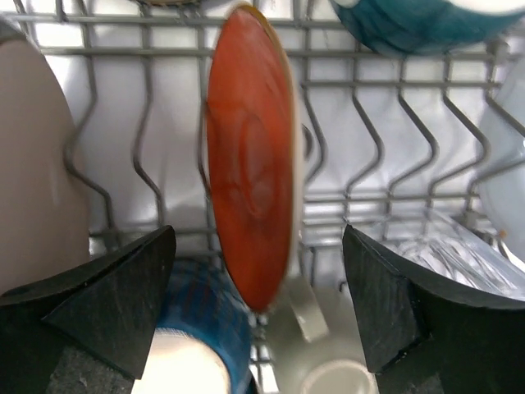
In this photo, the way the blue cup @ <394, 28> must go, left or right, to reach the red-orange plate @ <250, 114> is left.
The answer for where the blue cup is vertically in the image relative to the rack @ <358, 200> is up.
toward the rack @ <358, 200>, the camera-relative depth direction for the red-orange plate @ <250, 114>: farther
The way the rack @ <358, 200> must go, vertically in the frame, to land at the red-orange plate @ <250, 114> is up.
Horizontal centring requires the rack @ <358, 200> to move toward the left.
